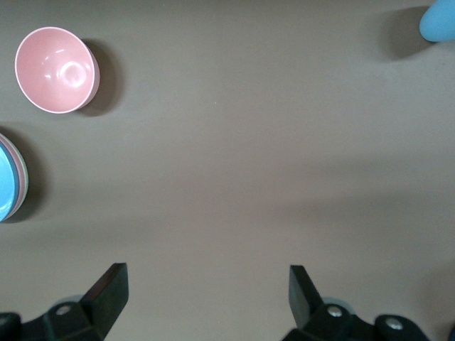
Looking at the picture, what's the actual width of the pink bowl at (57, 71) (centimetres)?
Approximately 14.0 cm
